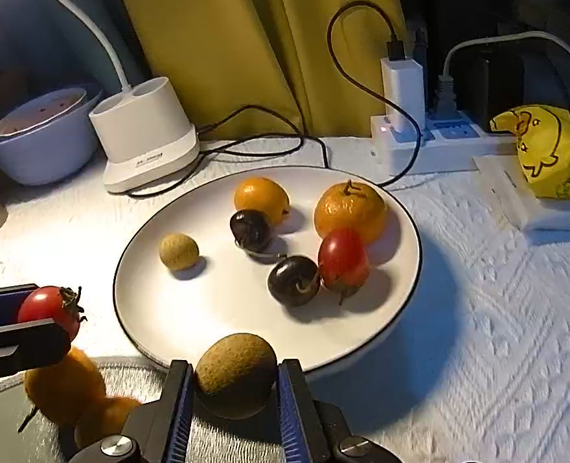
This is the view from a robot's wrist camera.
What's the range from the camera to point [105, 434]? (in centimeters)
13.7 centimeters
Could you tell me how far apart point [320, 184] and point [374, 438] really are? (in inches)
6.9 inches
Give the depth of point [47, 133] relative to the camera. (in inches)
13.3 inches
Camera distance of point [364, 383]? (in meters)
0.178 meters
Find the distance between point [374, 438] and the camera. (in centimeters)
15.6 centimeters
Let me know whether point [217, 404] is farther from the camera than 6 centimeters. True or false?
True
